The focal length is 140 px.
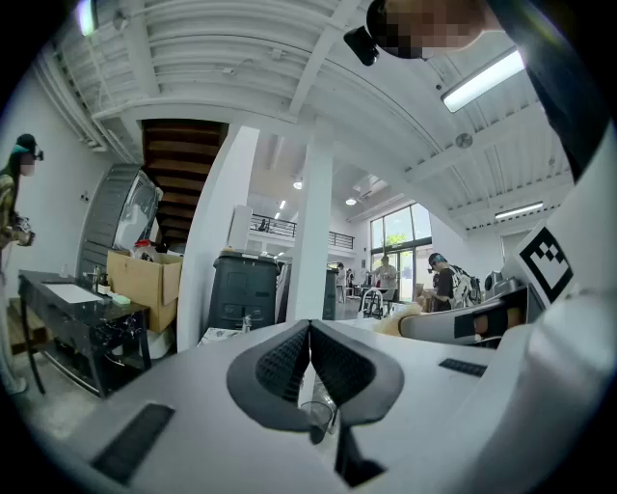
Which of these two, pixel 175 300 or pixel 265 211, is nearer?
pixel 175 300

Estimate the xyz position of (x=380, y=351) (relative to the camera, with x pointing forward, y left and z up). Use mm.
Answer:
(60, -36, -52)

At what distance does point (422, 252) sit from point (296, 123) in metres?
5.805

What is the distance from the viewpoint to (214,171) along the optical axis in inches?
41.84

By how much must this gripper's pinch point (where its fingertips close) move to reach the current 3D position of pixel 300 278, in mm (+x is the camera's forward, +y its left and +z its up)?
(870, 63, -148)

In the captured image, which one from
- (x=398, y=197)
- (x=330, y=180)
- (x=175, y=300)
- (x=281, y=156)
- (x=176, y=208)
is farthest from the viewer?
(x=398, y=197)

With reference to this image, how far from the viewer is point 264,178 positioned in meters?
4.642

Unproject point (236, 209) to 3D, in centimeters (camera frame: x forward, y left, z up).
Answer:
(216.9, 115.3, 62.8)

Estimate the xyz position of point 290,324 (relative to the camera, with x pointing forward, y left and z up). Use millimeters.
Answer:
(97, 13, -54)

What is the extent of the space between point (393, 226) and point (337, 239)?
8.642ft

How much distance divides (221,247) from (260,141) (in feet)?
10.499

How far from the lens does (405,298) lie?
4.951 m

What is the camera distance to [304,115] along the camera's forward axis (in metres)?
1.275

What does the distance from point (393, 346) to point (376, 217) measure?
7.543 metres

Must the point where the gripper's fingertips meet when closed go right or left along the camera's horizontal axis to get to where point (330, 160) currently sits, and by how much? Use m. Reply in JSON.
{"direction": "right", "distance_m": 0.199}

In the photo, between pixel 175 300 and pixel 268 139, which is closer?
pixel 175 300

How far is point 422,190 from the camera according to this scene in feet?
6.870

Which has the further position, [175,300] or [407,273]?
[407,273]

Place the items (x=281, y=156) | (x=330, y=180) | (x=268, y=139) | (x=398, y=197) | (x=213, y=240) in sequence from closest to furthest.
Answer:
(x=330, y=180) → (x=213, y=240) → (x=268, y=139) → (x=281, y=156) → (x=398, y=197)

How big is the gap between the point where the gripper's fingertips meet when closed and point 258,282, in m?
1.165

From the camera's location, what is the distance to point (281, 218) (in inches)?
235.47

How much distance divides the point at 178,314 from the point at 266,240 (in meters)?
5.261

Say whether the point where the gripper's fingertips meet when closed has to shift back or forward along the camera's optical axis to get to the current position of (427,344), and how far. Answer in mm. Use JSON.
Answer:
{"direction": "back", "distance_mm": 53}

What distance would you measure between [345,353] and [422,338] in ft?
0.329

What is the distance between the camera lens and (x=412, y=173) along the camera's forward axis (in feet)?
5.911

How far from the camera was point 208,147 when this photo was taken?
1.458 m

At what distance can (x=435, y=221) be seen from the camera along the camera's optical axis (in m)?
4.138
